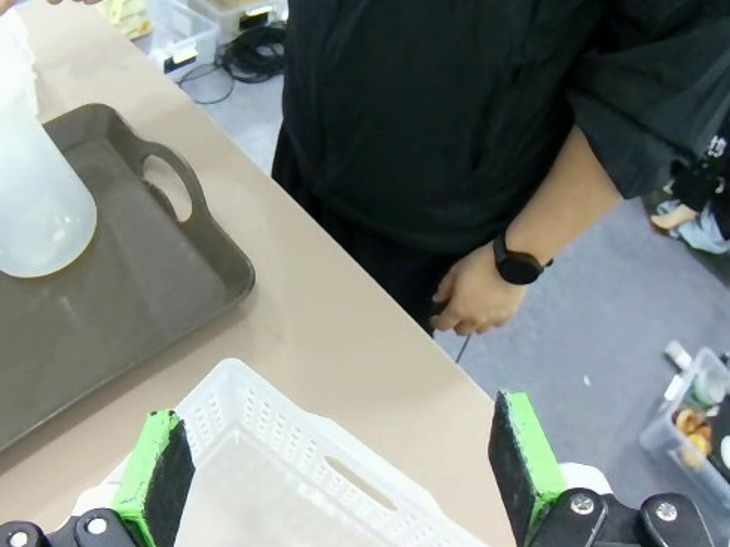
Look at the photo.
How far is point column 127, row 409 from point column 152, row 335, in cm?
Somewhere around 6.2 cm.
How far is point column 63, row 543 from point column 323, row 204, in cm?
Somewhere around 56.5 cm.
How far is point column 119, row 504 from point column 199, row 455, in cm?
Somewhere around 25.9 cm.
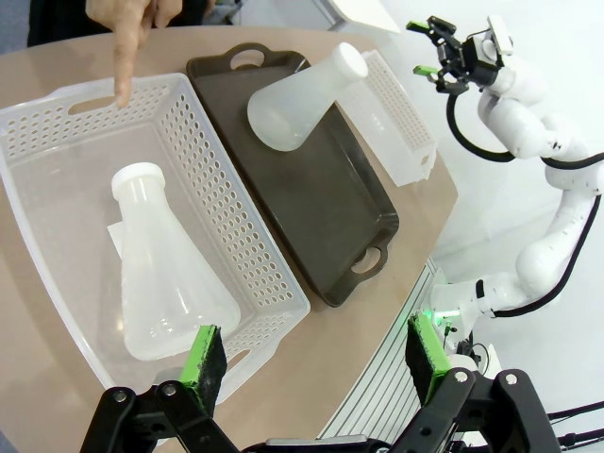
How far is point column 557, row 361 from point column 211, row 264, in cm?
Somewhere around 205.1 cm.
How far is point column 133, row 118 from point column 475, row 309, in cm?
Somewhere around 94.0 cm.
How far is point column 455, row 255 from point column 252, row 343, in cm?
Somewhere around 164.5 cm.
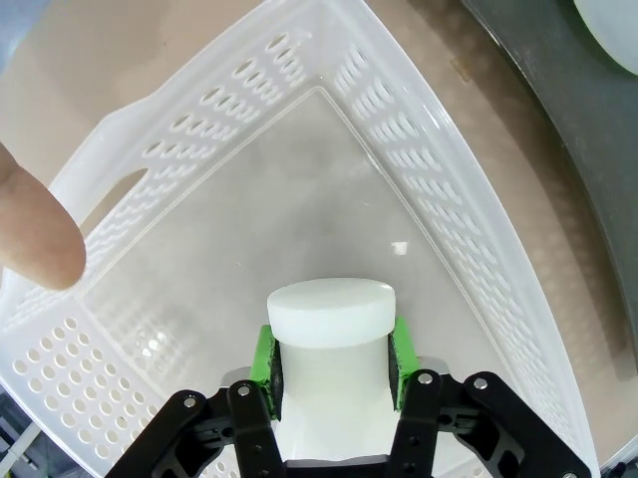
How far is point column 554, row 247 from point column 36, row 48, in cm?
Somewhere around 31.3 cm.
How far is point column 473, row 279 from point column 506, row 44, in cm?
Somewhere around 11.5 cm.
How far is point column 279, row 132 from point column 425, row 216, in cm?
Somewhere around 7.5 cm.
